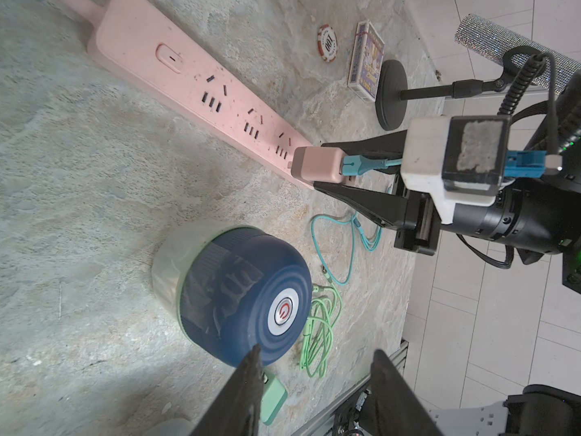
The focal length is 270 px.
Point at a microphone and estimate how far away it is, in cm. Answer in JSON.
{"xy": [485, 36], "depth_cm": 39.0}
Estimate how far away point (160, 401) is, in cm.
23.9
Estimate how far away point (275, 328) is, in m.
0.175
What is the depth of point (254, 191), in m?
0.289
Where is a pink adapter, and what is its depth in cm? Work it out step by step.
Position in the image: (138, 45)
Edge pixels: (133, 83), (180, 29)
Apparent size = √((180 − 133)² + (83 − 29)²) = 72 px
Actual size ≈ 4.8 cm
Depth = focal length × actual size ÷ apparent size = 270 × 4.8 ÷ 72 = 18.0 cm
